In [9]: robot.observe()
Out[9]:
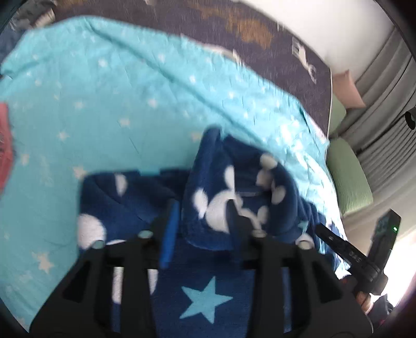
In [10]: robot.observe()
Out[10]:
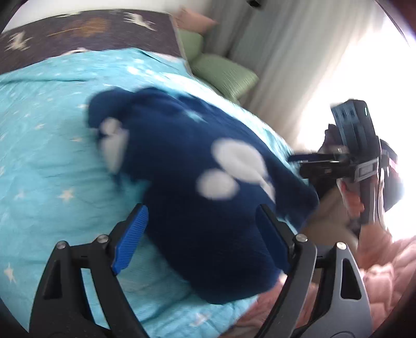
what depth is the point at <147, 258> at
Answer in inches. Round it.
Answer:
~5 inches
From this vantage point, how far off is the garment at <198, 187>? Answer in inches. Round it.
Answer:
~5 inches
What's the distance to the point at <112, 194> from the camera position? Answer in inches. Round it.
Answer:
~6 inches
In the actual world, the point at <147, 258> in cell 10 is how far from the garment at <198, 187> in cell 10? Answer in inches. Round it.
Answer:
~3 inches
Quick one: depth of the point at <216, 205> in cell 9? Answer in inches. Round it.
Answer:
~6 inches
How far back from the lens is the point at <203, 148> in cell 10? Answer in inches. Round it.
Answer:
~6 inches
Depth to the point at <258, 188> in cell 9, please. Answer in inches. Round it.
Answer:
~9 inches
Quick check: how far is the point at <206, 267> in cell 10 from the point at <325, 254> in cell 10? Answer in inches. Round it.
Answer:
~3 inches
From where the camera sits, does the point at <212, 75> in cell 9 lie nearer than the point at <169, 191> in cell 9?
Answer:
No
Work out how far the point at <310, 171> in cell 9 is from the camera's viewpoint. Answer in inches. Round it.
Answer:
~18 inches
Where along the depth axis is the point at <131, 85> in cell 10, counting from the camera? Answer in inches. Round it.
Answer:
~15 inches
